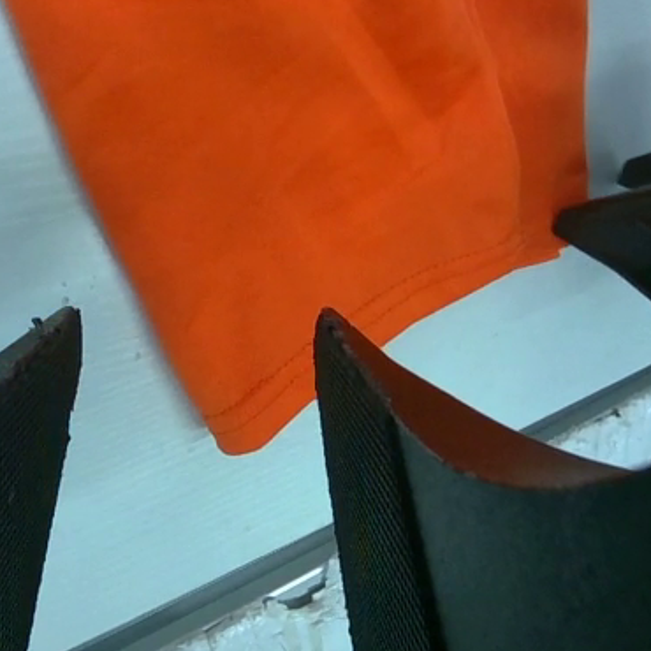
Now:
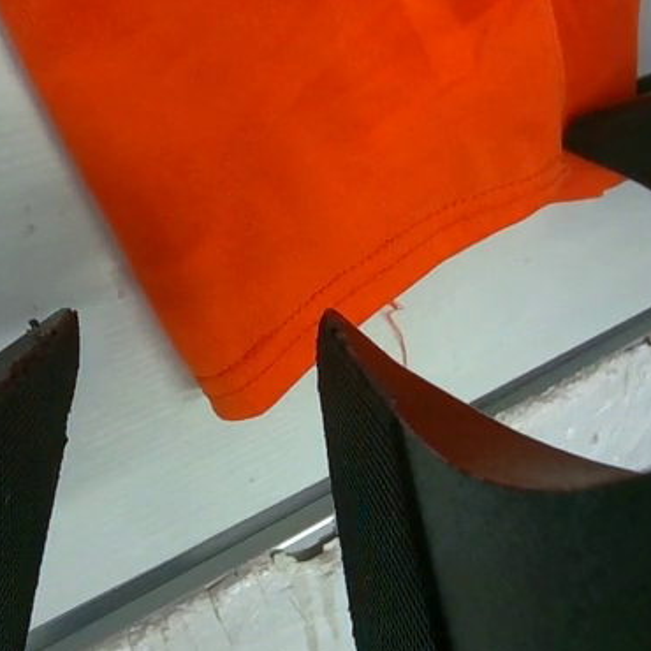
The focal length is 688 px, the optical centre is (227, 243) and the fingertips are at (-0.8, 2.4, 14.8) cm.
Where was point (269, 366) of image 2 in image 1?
[267, 405]
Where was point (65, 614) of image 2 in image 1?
out of view
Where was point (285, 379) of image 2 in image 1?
[283, 415]
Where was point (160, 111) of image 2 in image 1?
[177, 195]
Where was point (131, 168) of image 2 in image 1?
[151, 238]
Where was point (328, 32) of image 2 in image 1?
[315, 127]
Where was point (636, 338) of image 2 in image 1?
[604, 410]
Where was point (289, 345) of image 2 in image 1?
[284, 388]
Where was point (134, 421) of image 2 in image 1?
[144, 467]
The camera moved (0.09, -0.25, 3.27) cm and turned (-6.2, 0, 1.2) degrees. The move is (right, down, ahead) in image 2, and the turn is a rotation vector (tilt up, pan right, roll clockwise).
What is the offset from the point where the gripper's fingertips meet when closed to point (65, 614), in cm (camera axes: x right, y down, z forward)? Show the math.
In image 1: out of view, so can't triangulate
Estimated depth ≈ 22.4 cm
Right of the camera = (x - centre x) × depth / focal length = (65 - 227) × 22.4 / 688 = -5.3 cm
Down from the camera = (y - centre y) × depth / focal length = (614 - 243) × 22.4 / 688 = 12.1 cm
Offset = (right, down, depth) - fingertips = (-5.3, 12.1, 22.4) - (-0.8, 2.4, 14.8) = (-4.5, 9.7, 7.6) cm
Between the fingers? no
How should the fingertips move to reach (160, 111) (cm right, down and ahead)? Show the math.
In image 1: (177, 195)
Lens distortion: small, but there's too little parallax to triangulate reliably
Estimated depth ≈ 16.9 cm
Right of the camera = (x - centre x) × depth / focal length = (160 - 227) × 16.9 / 688 = -1.6 cm
Down from the camera = (y - centre y) × depth / focal length = (111 - 243) × 16.9 / 688 = -3.2 cm
Offset = (right, down, depth) - fingertips = (-1.6, -3.2, 16.9) - (-0.8, 2.4, 14.8) = (-0.8, -5.6, 2.1) cm
Between the fingers? no
